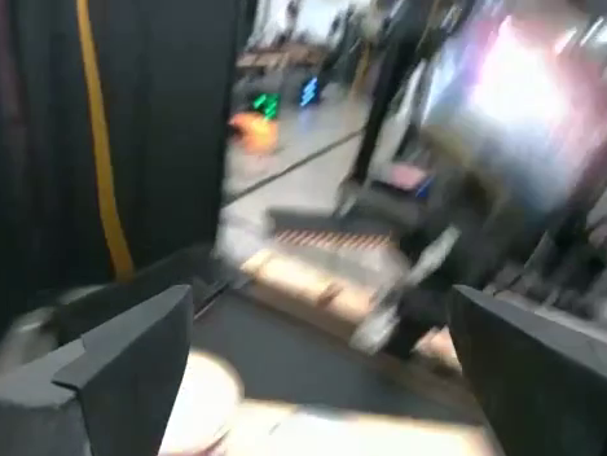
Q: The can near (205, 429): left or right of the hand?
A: Left.
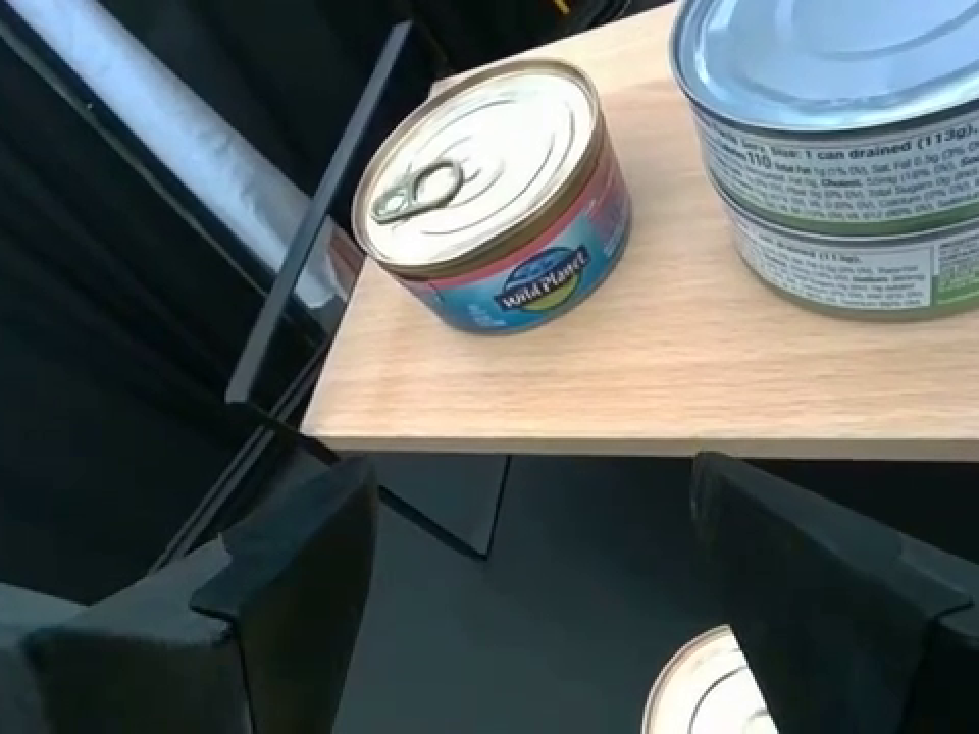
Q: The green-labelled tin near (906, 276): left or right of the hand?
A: Right.
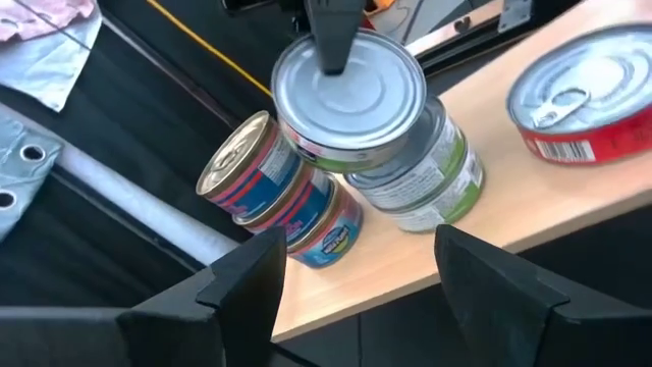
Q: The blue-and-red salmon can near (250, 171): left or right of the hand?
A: Left.
